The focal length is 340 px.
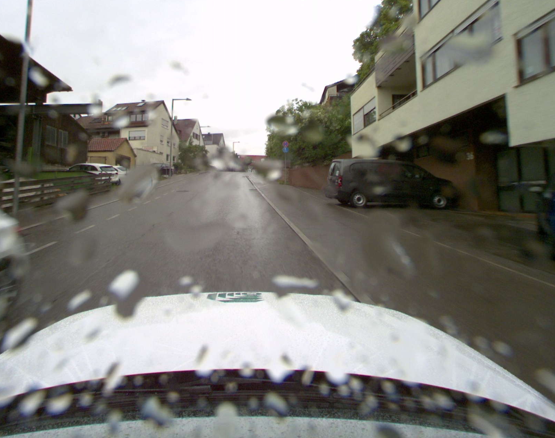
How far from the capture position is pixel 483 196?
42.9 feet

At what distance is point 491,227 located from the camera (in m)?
8.56

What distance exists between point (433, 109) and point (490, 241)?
6.51 meters

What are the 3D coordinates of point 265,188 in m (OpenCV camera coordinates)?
(-0.82, -1.85, 20.72)

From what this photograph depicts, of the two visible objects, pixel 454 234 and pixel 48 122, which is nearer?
pixel 454 234

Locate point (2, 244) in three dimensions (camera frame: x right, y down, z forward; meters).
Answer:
(-2.84, 0.28, 3.18)

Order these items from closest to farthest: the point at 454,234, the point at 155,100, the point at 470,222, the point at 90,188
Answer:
the point at 454,234, the point at 470,222, the point at 90,188, the point at 155,100

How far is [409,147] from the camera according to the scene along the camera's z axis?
1838 cm

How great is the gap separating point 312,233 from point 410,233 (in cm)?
198

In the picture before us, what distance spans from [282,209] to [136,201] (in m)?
6.45

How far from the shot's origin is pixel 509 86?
28.2 ft

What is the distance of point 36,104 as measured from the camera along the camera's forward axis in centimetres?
1675

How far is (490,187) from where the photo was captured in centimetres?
1308

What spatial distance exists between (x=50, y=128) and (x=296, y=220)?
2015 cm

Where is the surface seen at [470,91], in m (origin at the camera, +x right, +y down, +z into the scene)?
(5.46, -3.66, 10.05)

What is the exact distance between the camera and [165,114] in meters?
49.9

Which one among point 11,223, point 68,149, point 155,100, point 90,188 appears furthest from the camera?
point 155,100

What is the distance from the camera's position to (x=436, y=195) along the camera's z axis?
13320mm

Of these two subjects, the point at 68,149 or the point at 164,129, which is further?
the point at 164,129

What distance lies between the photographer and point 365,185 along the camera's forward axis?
12870 mm

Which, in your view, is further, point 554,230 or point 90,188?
point 90,188

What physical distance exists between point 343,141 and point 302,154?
126 inches

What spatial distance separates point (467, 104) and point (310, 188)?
1244 cm
